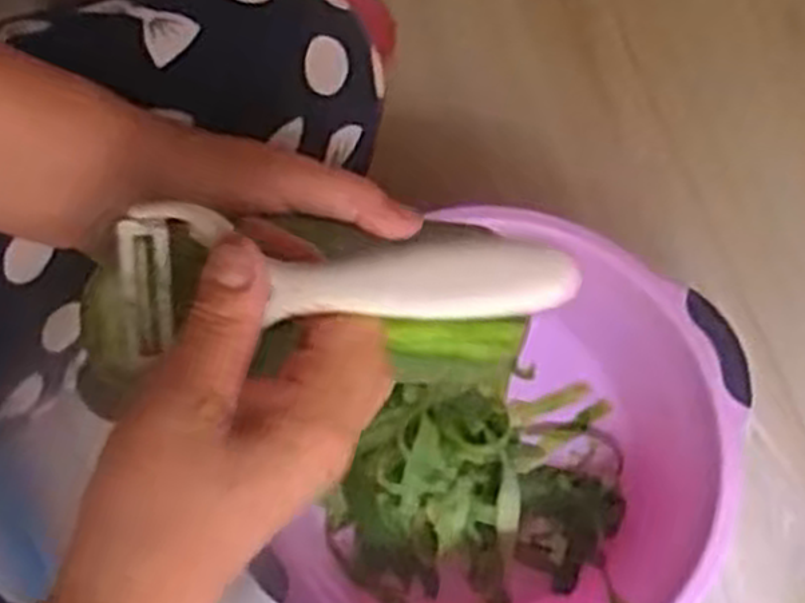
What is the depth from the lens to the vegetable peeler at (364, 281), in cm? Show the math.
Edges: (119, 237), (580, 272)
True span across the view ~ 14.6 cm
Apparent span = sqrt((580 - 119)**2 + (272 - 237)**2) = 462 px
Focal length ~ 1070 px
Distance from the camera = focal length * true span / apparent span = 1070 * 14.6 / 462 = 33.8 cm
